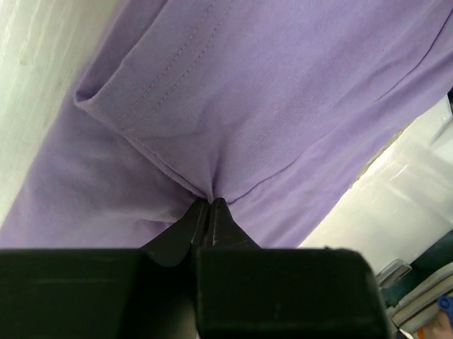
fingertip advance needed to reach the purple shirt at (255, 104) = 3cm
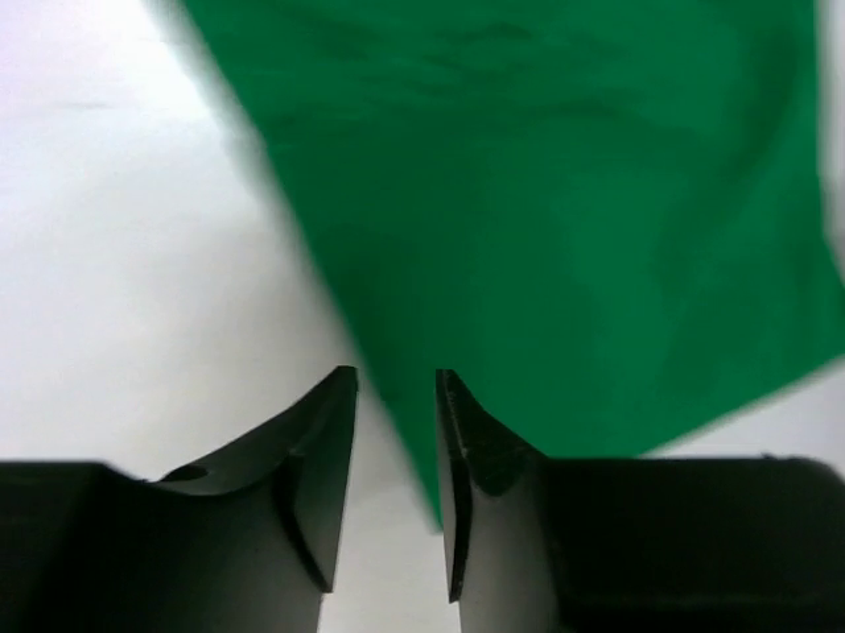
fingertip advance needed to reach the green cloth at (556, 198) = 9cm
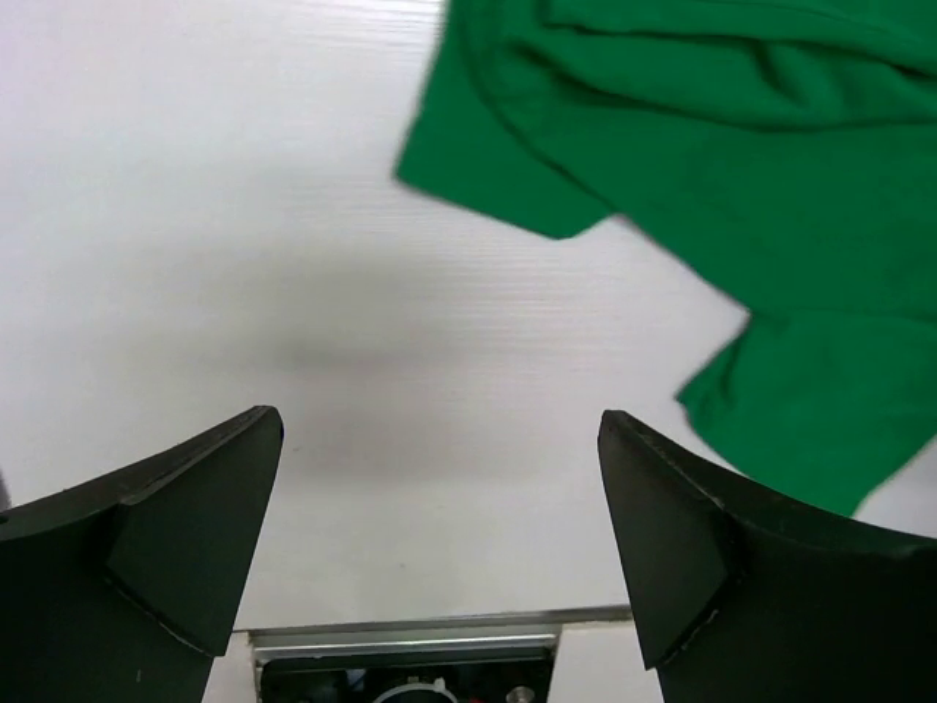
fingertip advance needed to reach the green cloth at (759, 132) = 18cm
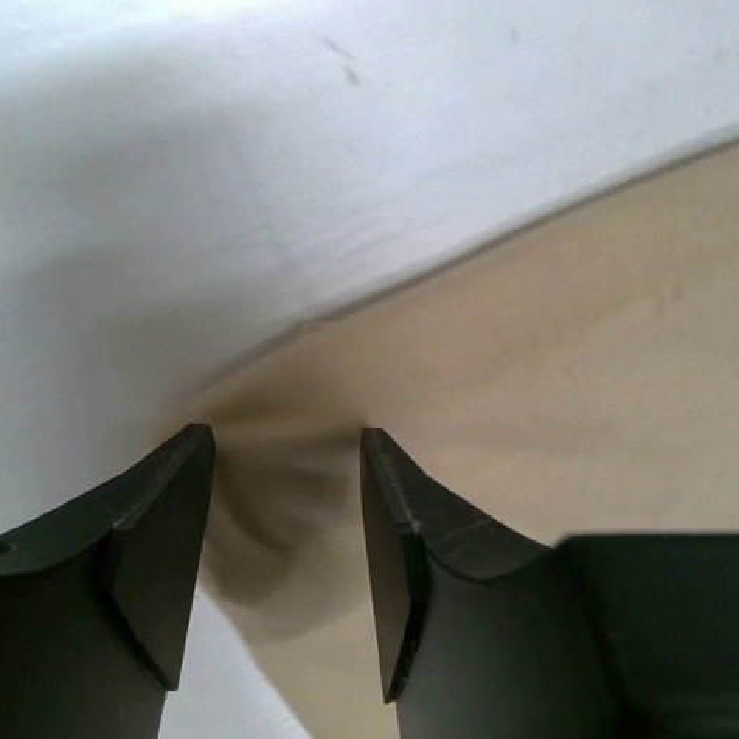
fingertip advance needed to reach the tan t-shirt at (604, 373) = 5cm
